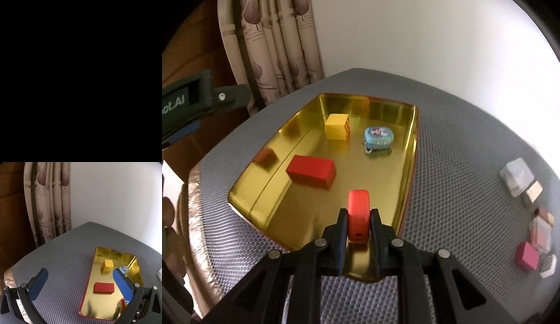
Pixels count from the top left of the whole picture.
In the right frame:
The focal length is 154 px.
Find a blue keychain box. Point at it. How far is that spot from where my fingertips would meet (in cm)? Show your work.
Where the fingertips would meet: pixel (360, 213), depth ≈ 12.9 cm
Blue keychain box: pixel (379, 136), depth ≈ 22.0 cm
Ahead = object depth - fingertip depth = 22.0 - 12.9 = 9.1 cm
Right of the fingertips ≈ 2.9 cm
Down from the fingertips ≈ -8.7 cm
Distance = sqrt(ahead^2 + right^2 + down^2) = sqrt(9.1^2 + 2.9^2 + (-8.7)^2) = 12.9 cm
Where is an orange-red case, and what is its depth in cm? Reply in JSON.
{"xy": [358, 214], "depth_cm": 10.8}
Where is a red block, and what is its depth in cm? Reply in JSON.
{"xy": [311, 172], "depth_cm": 19.3}
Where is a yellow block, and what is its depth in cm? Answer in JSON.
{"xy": [337, 126], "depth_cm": 23.4}
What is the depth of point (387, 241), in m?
0.078
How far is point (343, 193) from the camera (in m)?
0.197
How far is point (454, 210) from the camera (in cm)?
17.1
